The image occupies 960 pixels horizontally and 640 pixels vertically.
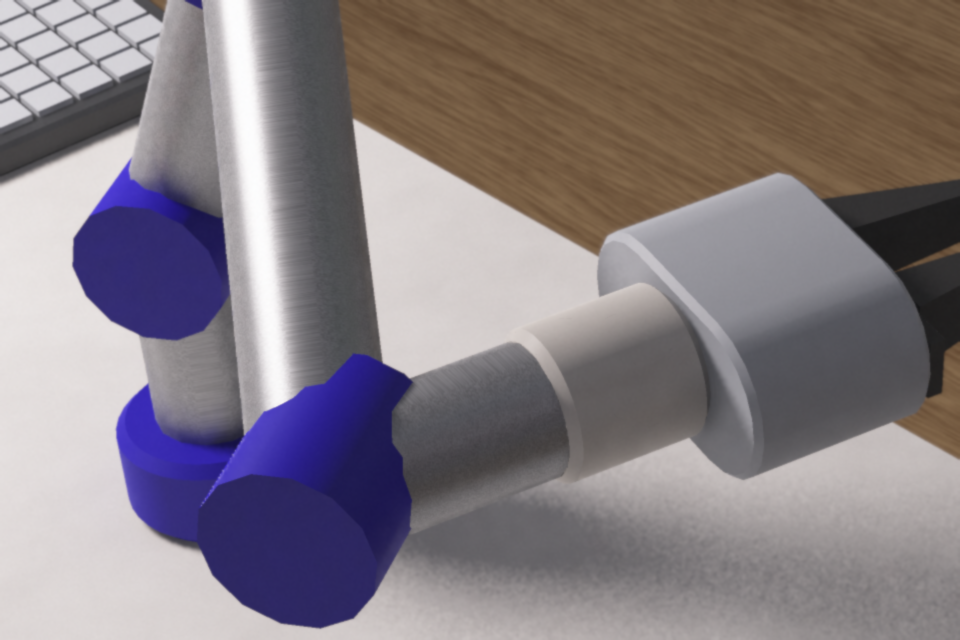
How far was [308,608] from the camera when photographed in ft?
3.906

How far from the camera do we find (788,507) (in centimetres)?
144.6

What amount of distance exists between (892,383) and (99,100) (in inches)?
22.00

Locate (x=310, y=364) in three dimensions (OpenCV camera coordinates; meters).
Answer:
(-0.049, 0.013, 1.203)

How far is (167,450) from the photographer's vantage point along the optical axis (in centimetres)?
145.7

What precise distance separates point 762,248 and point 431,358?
323 millimetres

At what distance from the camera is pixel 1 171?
5.521ft

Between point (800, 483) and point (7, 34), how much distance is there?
18.18 inches

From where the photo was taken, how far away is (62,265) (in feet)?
5.337

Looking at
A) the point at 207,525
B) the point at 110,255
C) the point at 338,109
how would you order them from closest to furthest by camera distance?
the point at 207,525 < the point at 338,109 < the point at 110,255

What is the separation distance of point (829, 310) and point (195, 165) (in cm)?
26.2

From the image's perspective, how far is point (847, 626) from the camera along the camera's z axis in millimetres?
1389

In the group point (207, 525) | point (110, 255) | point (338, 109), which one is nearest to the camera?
point (207, 525)

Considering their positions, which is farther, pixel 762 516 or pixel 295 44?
pixel 762 516

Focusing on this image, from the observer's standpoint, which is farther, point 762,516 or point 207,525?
point 762,516

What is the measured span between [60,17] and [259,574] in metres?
0.609

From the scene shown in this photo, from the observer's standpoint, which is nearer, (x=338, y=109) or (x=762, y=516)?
(x=338, y=109)

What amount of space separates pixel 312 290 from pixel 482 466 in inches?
2.91

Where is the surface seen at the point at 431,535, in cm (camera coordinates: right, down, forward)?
(-1.7, 7.6, 145.7)

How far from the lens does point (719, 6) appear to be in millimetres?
3497

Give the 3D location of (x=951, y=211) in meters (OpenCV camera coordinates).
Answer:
(0.147, -0.034, 1.290)

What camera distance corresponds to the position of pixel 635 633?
1.399 metres

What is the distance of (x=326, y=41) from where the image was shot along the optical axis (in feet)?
4.212
